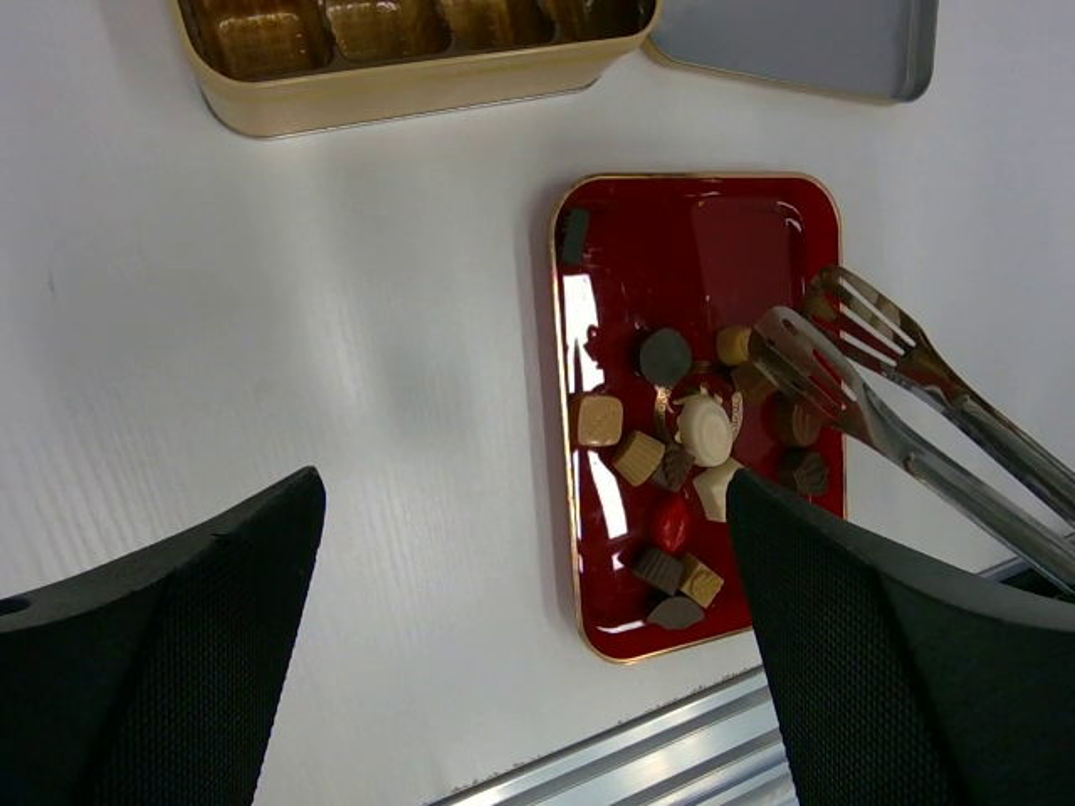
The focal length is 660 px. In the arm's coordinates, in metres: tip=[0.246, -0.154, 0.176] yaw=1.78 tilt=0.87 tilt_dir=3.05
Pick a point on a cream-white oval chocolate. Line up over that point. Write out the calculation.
Cream-white oval chocolate: at (707, 435)
Spot straight below the gripper: (411, 428)
Gap right in the image ≈ 0.149 m
Gap up in the image ≈ -0.007 m
Image right, in the arm's axes = (cos(yaw), sin(yaw)) = (cos(1.78), sin(1.78)) = (-0.208, 0.978)
Image up, in the arm's axes = (-sin(yaw), cos(yaw)) = (-0.978, -0.208)
Move = gap right × image right + gap up × image up = 0.149 × (-0.208, 0.978) + (-0.007) × (-0.978, -0.208) = (-0.024, 0.147) m
New position = tip + move = (0.246, -0.154) + (-0.024, 0.147) = (0.222, -0.007) m
Distance to move = √((-0.024)² + 0.147²) = 0.149 m
Already lined up (within 0.02 m)? 0.149 ≥ 0.02, so no
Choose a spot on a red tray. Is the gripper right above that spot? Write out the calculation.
Red tray: at (696, 256)
Spot straight below the gripper: (411, 428)
Gap right in the image ≈ 0.146 m
Gap up in the image ≈ 0.086 m
Image right, in the arm's axes = (cos(yaw), sin(yaw)) = (cos(1.78), sin(1.78)) = (-0.208, 0.978)
Image up, in the arm's axes = (-sin(yaw), cos(yaw)) = (-0.978, -0.208)
Move = gap right × image right + gap up × image up = 0.146 × (-0.208, 0.978) + 0.086 × (-0.978, -0.208) = (-0.114, 0.125) m
New position = tip + move = (0.246, -0.154) + (-0.114, 0.125) = (0.132, -0.029) m
Distance to move = √((-0.114)² + 0.125²) = 0.169 m
Lined up (within 0.02 m)? 0.169 ≥ 0.02, so no
